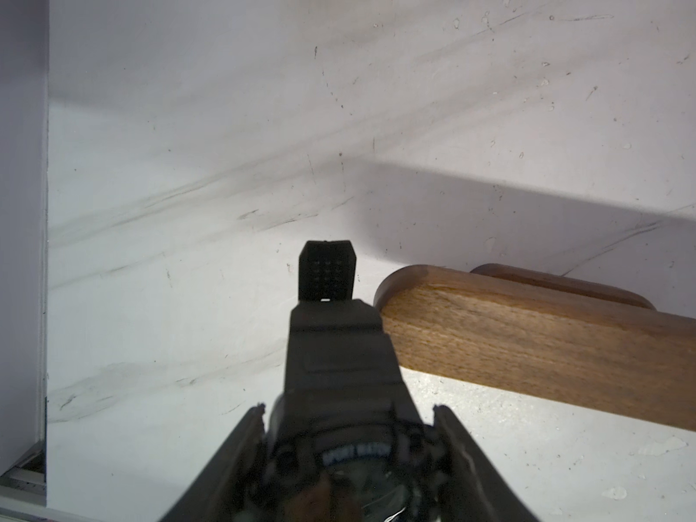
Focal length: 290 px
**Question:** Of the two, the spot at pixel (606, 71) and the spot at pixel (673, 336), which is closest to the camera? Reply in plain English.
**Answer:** The spot at pixel (673, 336) is nearer the lens.

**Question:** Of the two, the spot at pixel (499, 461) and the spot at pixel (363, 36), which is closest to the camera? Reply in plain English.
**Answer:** The spot at pixel (363, 36) is nearer the lens.

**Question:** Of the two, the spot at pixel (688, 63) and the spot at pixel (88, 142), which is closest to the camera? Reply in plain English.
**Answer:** The spot at pixel (688, 63) is nearer the lens.

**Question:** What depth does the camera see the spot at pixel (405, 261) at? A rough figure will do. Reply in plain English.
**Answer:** Close to 22 cm.

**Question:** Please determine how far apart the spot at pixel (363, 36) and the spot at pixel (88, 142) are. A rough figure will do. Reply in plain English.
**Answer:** roughly 22 cm

